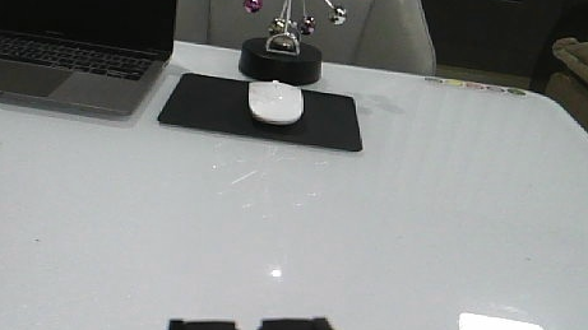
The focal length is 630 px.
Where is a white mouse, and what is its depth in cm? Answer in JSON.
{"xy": [274, 101], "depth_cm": 65.7}
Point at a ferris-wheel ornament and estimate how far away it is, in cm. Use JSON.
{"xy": [281, 56], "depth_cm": 77.4}
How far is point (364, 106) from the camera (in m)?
0.746
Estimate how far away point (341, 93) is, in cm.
77.4
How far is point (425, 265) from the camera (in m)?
0.458
